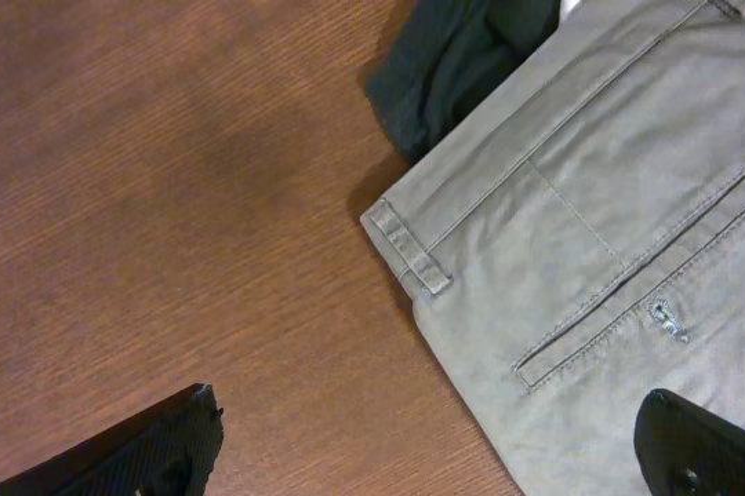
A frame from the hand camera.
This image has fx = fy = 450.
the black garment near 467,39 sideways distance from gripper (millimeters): right: 18
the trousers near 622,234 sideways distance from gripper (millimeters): right: 88
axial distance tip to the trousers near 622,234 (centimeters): 11.5
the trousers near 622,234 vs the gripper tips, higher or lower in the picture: higher
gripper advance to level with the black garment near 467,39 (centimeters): 17.4
